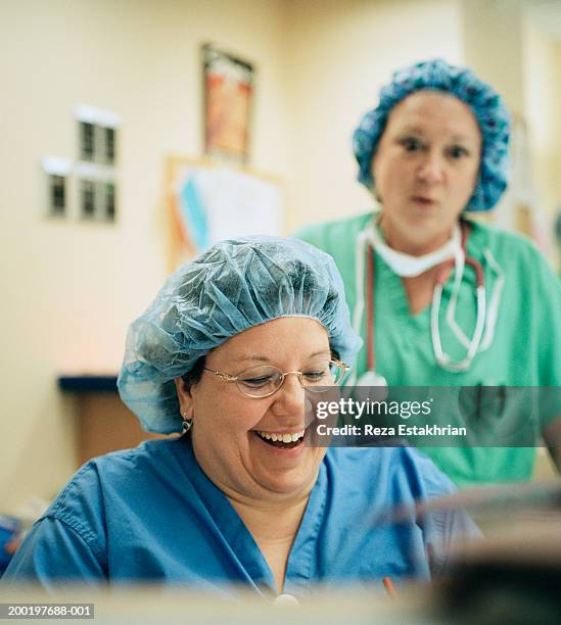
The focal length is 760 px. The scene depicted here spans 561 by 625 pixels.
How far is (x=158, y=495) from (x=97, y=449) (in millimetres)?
183

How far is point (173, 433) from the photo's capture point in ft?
3.20

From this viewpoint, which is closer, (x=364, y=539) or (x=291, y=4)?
(x=364, y=539)

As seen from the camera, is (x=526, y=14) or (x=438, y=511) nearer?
(x=438, y=511)

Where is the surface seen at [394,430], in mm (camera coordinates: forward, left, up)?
(792, -119, -123)

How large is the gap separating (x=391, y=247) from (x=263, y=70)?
36cm

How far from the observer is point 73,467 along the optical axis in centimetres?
102

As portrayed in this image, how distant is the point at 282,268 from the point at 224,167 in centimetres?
55

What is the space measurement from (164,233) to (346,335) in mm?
446

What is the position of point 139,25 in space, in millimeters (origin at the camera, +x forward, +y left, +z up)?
(1068, 198, 405)

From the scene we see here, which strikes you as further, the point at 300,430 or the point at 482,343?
the point at 482,343

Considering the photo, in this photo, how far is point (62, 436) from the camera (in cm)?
102

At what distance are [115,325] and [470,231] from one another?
1.69 feet

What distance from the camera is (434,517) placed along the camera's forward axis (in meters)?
0.71

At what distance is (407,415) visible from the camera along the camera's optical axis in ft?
2.58

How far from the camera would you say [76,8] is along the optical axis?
1.02 metres

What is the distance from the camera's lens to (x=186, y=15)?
106cm

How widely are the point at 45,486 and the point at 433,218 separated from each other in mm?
628

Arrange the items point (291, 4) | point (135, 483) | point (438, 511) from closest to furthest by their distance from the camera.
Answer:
point (438, 511)
point (135, 483)
point (291, 4)

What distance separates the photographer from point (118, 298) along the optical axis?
1098mm

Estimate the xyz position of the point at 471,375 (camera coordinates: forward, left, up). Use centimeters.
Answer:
(94, -24, -8)

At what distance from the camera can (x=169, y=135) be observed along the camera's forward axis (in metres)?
1.22

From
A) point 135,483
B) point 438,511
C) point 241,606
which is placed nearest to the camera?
point 241,606
